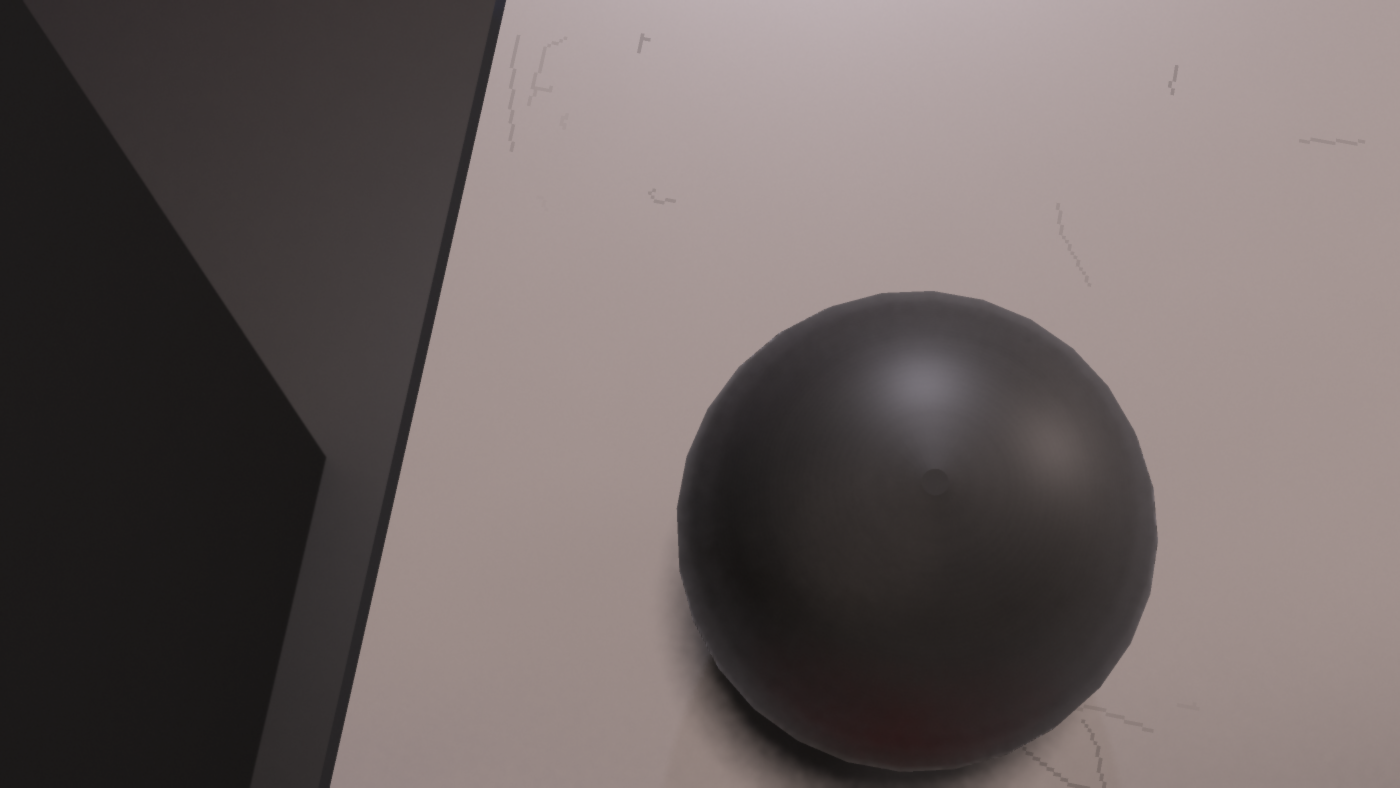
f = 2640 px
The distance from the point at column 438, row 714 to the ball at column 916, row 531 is 9.5 cm.
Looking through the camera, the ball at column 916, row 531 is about 33.5 cm away.
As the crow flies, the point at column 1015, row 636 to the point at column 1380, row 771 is 8.6 cm.
